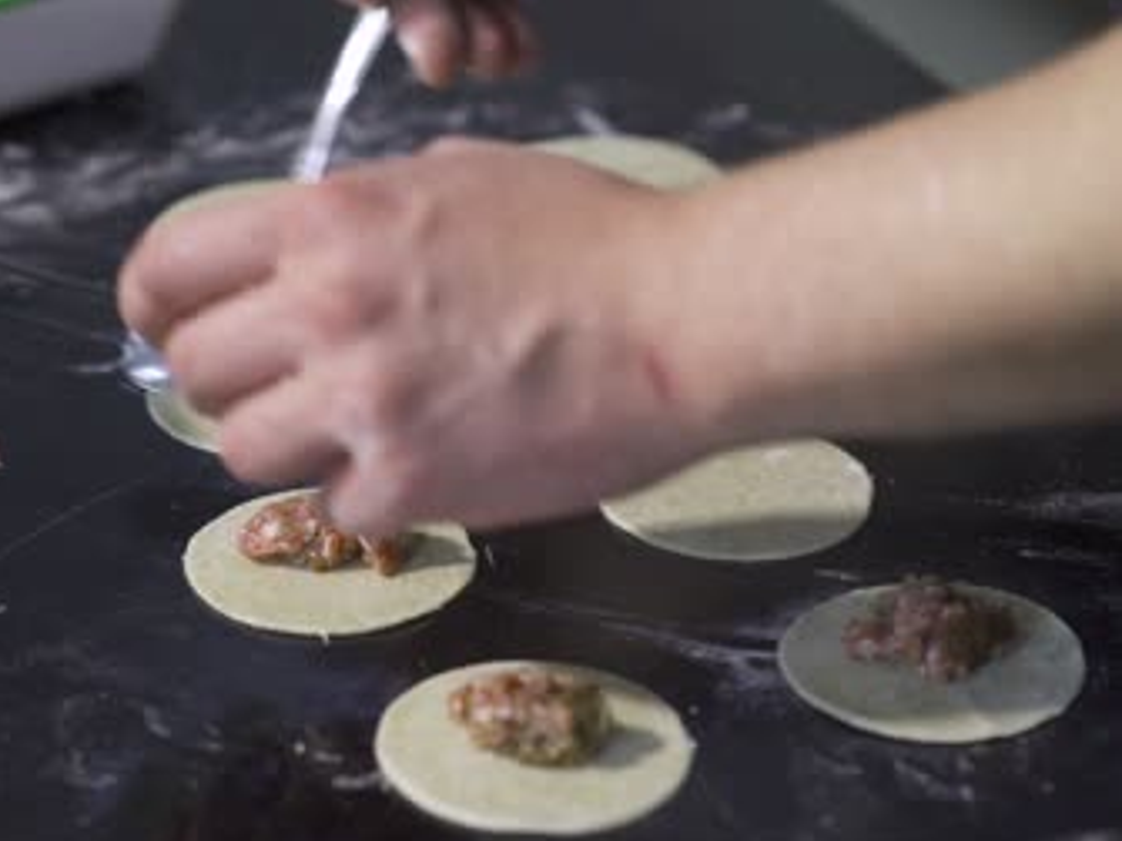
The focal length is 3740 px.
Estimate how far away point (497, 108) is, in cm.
126.2
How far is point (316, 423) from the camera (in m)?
0.829
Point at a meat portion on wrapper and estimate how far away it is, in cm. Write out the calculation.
Position in the image: (316, 541)
Opposite edges: (246, 527), (406, 557)
Size in the image = √((406 - 246)² + (557 - 527)²) = 163 px
Physical size ≈ 4.4 cm
Distance = focal length · physical size / size in the image = 3740 · 4.4 / 163 = 101.0 cm
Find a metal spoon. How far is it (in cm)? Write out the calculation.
Position in the image: (303, 165)
Opposite edges: (135, 383), (386, 11)
Size in the image = √((386 - 135)² + (383 - 11)²) = 449 px
Physical size ≈ 14.8 cm
Distance = focal length · physical size / size in the image = 3740 · 14.8 / 449 = 123.3 cm
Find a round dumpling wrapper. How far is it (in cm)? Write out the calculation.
Position in the image: (530, 789)
Opposite edges: (376, 755), (691, 765)
Size in the image = √((691 - 376)² + (765 - 755)²) = 315 px
Physical size ≈ 7.7 cm
Distance = focal length · physical size / size in the image = 3740 · 7.7 / 315 = 91.4 cm
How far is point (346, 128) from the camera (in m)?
1.247
